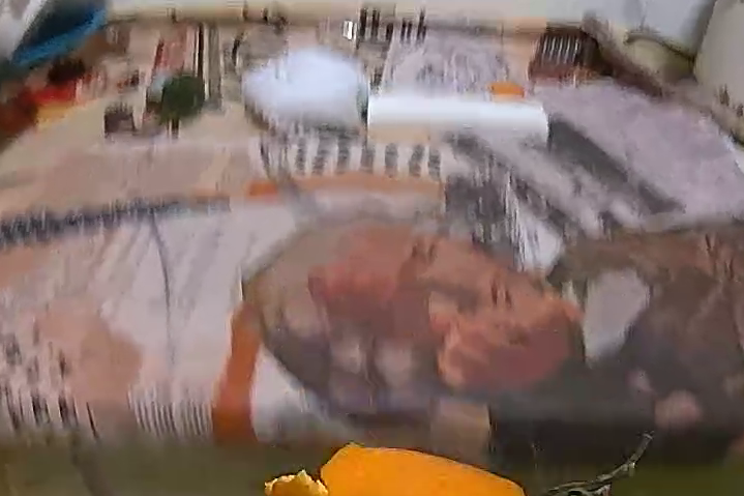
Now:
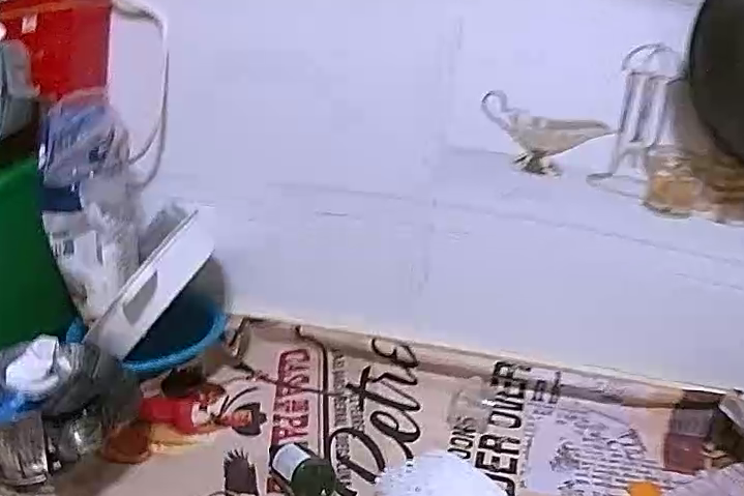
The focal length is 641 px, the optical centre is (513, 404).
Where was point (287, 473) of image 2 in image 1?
[157, 94]
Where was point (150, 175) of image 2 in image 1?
out of view
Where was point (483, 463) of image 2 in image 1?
hidden
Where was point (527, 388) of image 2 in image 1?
[394, 30]
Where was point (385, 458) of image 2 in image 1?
hidden
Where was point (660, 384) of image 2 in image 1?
[524, 17]
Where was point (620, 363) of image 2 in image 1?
[483, 2]
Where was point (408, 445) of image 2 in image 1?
hidden
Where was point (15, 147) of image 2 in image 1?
out of view
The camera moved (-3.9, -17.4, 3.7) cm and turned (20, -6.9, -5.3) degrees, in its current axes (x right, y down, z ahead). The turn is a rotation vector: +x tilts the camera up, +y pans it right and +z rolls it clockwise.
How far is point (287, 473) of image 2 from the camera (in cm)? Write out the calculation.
In image 1: (157, 94)
Lens distortion: too large to triangulate
Depth ≈ 49.3 cm
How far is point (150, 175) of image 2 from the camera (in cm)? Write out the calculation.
In image 1: out of view, so can't triangulate
Depth ≈ 61.5 cm
